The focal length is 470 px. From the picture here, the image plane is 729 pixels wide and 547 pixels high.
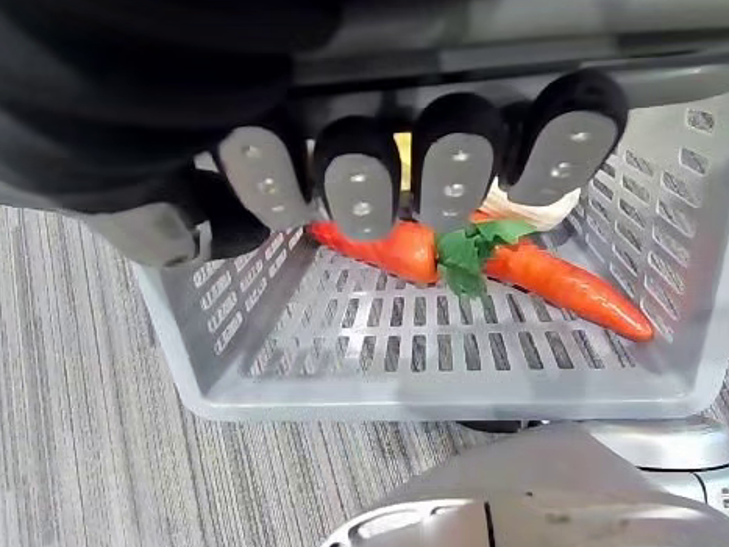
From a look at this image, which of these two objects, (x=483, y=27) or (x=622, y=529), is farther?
(x=622, y=529)

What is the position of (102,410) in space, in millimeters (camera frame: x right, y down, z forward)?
(-451, 234, 808)

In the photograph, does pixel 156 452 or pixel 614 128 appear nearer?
pixel 614 128

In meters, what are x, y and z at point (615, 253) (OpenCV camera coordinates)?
(0.160, -0.013, 0.306)

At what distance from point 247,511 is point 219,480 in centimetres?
6.4

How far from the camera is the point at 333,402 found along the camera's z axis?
0.977 ft

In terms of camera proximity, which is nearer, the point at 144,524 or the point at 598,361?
the point at 598,361

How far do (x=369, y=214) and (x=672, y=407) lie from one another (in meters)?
0.25

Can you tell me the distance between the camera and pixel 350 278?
36.9cm

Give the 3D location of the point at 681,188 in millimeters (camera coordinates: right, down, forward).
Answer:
(157, -42, 236)

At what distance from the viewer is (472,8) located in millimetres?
63

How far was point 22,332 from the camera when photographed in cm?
88.2

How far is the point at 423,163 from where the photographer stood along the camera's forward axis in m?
0.08

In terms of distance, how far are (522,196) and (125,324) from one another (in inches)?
34.81

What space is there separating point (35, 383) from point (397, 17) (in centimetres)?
101.8

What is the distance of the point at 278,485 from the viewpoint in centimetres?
71.2

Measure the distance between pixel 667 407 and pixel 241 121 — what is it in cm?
27.9

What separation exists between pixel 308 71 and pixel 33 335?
1024 mm

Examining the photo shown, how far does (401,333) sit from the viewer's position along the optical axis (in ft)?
1.07

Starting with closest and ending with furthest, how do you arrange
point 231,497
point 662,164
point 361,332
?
1. point 662,164
2. point 361,332
3. point 231,497

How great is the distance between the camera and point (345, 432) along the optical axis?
0.71 m

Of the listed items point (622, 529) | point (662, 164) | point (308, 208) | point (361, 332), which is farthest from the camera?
point (361, 332)

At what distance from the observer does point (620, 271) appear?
30.2 cm
